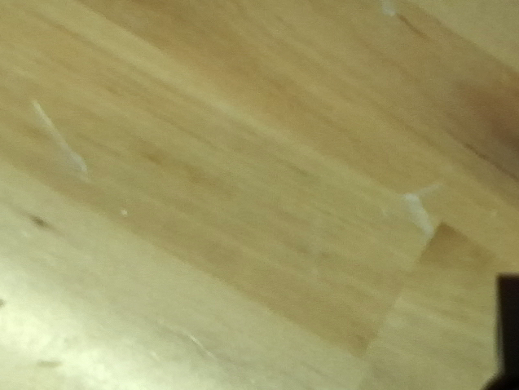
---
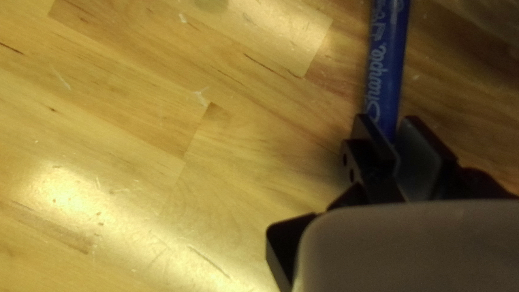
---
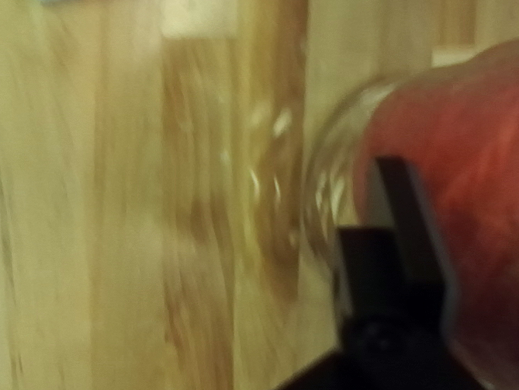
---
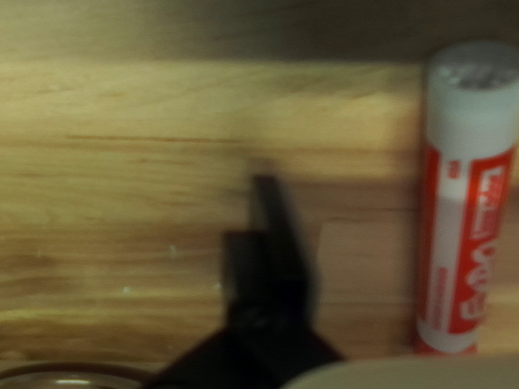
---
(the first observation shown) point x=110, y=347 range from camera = 19.7cm
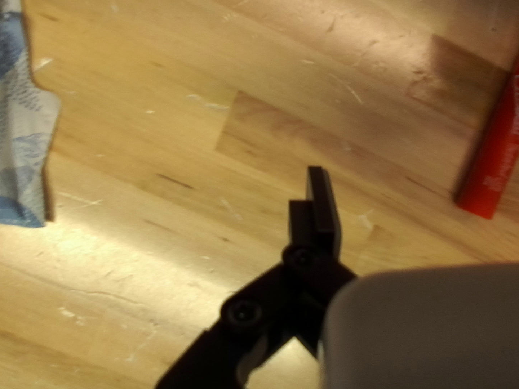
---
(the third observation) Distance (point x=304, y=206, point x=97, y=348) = 11.9cm
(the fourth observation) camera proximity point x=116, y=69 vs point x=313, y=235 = point x=116, y=69
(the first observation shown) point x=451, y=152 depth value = 18.2cm
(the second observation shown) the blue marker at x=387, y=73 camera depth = 15.1cm
